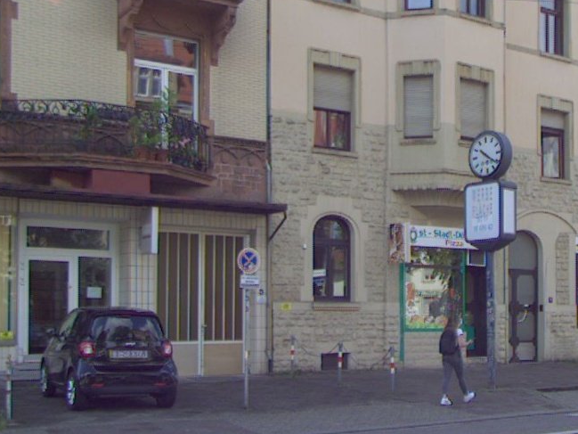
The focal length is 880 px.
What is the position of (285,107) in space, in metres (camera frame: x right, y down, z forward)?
(-0.05, -2.41, 20.65)

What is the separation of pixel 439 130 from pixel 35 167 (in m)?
9.62

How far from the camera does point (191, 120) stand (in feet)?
64.4

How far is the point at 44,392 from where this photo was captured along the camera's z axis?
48.2 feet

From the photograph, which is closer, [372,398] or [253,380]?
[372,398]

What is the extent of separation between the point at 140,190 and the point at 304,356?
5.57 metres

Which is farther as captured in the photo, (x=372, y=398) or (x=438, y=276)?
(x=438, y=276)

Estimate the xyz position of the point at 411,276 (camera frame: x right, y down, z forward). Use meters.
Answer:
(3.76, 1.76, 26.66)

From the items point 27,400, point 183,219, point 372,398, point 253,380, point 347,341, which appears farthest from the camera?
point 347,341

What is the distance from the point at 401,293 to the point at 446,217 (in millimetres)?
2458

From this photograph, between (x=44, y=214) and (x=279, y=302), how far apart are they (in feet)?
17.8

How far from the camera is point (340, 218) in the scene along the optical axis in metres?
21.4

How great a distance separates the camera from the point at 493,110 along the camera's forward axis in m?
22.6

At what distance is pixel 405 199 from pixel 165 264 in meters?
6.50

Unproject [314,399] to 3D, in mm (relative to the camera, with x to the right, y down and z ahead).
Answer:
(445, 2918, 14419)

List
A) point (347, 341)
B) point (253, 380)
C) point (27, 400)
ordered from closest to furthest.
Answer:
1. point (27, 400)
2. point (253, 380)
3. point (347, 341)

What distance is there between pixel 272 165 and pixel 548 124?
9.51 m

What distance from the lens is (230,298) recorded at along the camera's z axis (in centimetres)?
1990

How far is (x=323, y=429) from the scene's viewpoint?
39.8ft

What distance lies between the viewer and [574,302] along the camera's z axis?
2665 cm

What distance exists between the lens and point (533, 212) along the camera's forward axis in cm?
2466

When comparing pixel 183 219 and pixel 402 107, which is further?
pixel 402 107

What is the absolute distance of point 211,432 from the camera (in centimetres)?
1151
